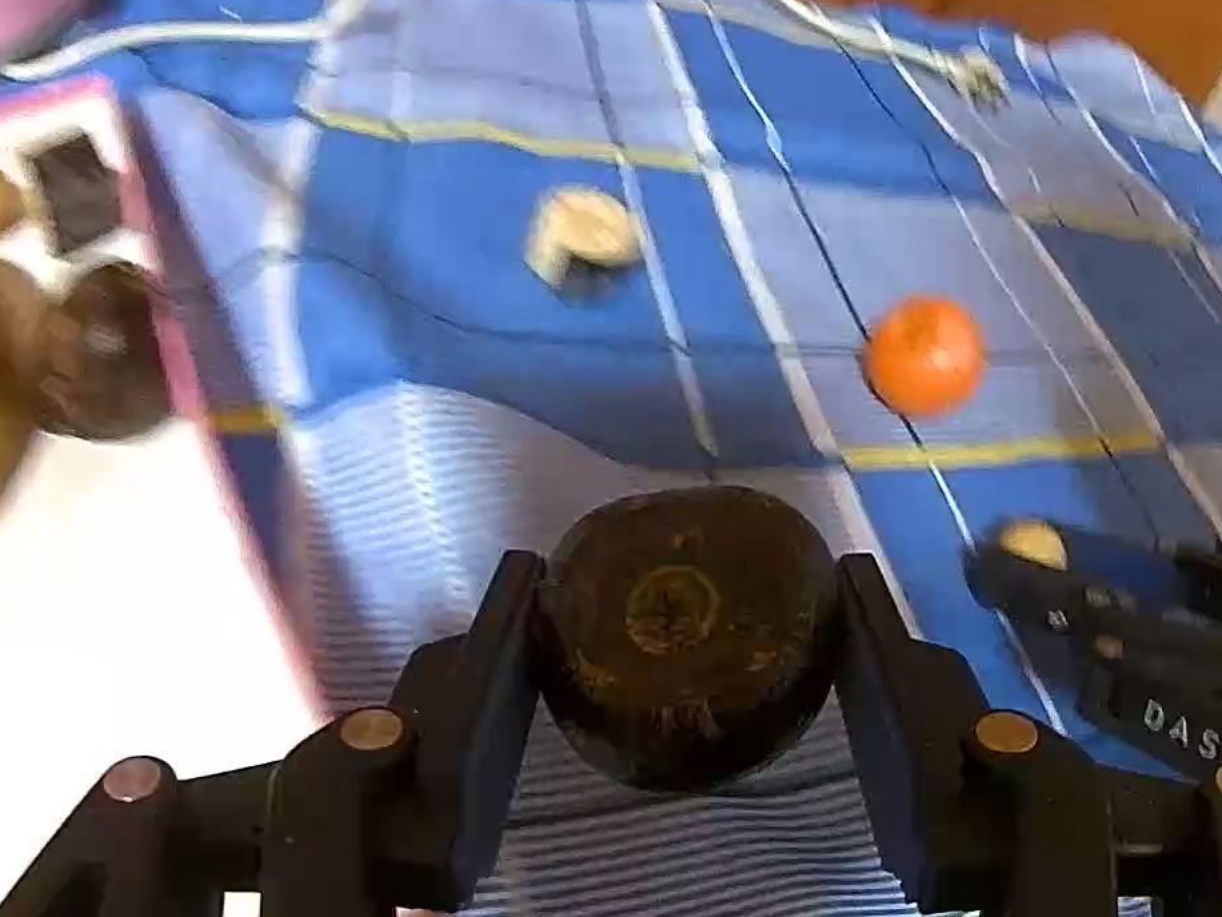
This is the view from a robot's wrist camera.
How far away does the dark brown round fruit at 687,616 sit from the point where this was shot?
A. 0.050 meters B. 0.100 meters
B.

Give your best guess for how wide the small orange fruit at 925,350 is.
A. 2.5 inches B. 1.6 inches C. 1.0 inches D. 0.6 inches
B.

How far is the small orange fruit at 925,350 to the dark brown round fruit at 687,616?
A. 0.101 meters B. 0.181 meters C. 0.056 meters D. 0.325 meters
B.

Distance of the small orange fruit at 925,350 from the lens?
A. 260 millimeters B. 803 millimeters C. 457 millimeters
A.

